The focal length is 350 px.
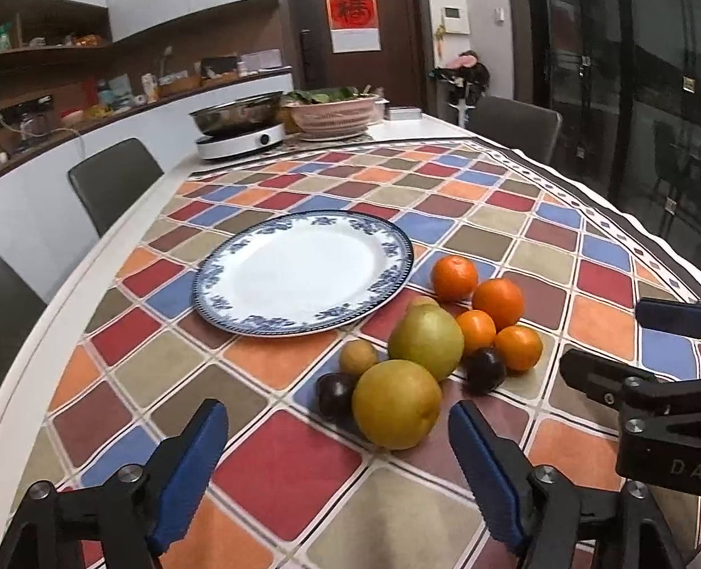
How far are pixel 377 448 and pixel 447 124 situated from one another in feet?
3.521

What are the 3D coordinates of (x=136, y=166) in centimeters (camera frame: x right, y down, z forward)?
(-65.5, -37.9, 89.3)

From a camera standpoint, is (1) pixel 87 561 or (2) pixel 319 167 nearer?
(1) pixel 87 561

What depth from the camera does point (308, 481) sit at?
17.2cm

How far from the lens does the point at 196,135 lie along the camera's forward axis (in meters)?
1.813

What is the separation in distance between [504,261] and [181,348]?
320 millimetres

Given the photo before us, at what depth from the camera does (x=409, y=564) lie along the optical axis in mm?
128

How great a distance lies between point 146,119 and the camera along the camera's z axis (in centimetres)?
161.2

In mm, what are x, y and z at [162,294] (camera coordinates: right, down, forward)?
(-205, 8, 343)

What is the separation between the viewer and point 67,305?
353mm

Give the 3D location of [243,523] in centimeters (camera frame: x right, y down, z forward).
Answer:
(-5.7, 12.8, 15.0)

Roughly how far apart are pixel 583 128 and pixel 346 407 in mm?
1922

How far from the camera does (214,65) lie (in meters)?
1.763

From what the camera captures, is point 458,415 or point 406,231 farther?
point 406,231

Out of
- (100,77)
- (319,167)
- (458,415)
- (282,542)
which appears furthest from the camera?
(100,77)

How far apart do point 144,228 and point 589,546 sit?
67.0 cm

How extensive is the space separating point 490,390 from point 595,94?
1793 mm

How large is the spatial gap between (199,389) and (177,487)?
0.182 meters

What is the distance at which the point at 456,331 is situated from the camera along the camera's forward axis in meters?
0.205

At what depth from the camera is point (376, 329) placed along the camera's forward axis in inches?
10.64

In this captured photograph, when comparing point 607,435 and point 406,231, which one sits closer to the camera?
point 607,435

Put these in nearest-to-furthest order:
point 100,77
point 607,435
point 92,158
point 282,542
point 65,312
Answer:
point 282,542
point 607,435
point 65,312
point 92,158
point 100,77

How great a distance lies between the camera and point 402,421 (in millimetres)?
164
